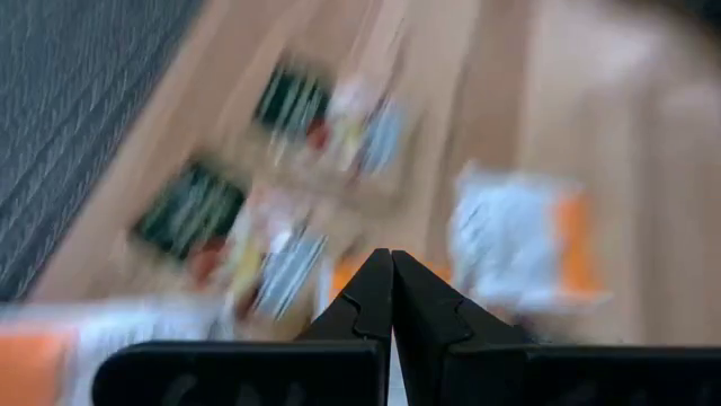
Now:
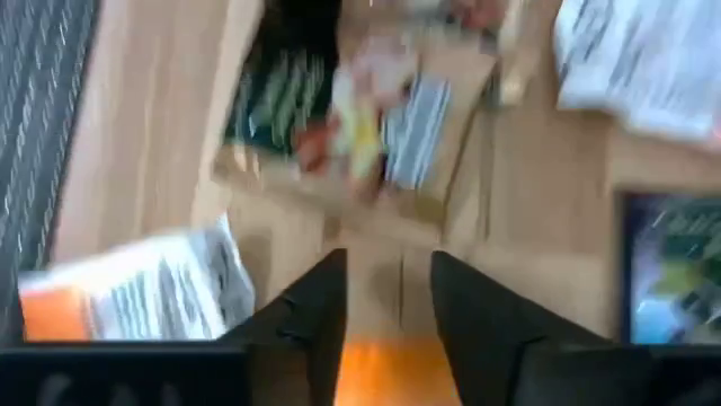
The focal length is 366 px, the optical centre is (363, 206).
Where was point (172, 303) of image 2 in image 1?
hidden
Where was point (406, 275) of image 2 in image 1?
hidden
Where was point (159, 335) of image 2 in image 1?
hidden
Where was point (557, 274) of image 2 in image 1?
hidden
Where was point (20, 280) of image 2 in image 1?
out of view
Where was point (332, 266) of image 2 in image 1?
on the gripper
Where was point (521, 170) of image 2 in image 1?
hidden
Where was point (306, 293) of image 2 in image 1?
on the gripper
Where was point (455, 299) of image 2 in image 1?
on the gripper
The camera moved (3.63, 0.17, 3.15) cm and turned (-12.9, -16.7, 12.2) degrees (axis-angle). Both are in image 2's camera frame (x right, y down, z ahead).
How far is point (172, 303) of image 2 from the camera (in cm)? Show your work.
Same point in image 1: hidden, so can't triangulate
Depth by eye: about 11.3 cm
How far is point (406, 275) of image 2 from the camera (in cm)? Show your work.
Same point in image 1: hidden, so can't triangulate
Depth by eye: about 11.5 cm
